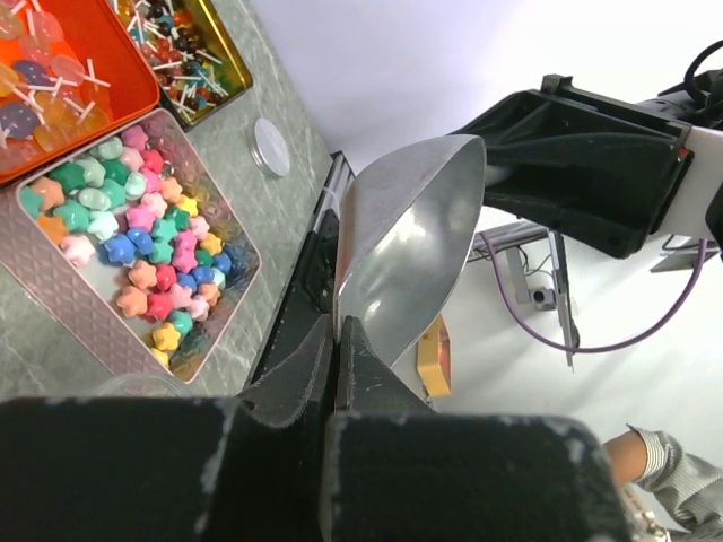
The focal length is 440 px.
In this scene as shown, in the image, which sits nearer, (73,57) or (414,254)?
(414,254)

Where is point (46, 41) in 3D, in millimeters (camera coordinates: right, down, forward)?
(-239, -178, 334)

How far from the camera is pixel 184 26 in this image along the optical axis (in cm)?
48.3

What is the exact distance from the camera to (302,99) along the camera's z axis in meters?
0.830

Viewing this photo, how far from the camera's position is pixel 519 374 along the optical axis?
4.402 ft

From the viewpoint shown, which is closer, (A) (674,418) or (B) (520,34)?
(B) (520,34)

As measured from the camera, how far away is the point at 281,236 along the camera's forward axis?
60.1cm

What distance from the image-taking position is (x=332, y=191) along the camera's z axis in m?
0.795

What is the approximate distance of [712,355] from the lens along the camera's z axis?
3.889 ft

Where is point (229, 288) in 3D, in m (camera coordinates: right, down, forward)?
(-0.129, 0.015, 0.438)

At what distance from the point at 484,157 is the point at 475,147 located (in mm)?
11

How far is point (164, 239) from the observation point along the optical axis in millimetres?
379

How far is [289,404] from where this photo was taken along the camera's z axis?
74 millimetres

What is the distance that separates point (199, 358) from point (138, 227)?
0.386 ft

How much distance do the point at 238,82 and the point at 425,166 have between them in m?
0.431

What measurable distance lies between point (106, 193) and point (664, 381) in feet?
4.851

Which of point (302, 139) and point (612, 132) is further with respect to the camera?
point (302, 139)
